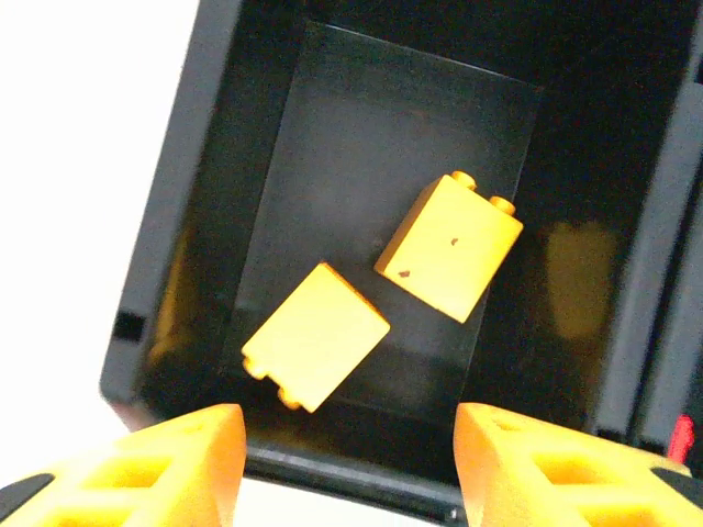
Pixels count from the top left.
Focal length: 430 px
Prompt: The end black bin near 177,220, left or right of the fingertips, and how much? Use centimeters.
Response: Left 3.8 cm

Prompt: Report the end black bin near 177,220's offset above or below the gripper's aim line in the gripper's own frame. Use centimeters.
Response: Up 4.0 cm

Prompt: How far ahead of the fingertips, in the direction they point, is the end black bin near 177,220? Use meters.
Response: 0.021 m

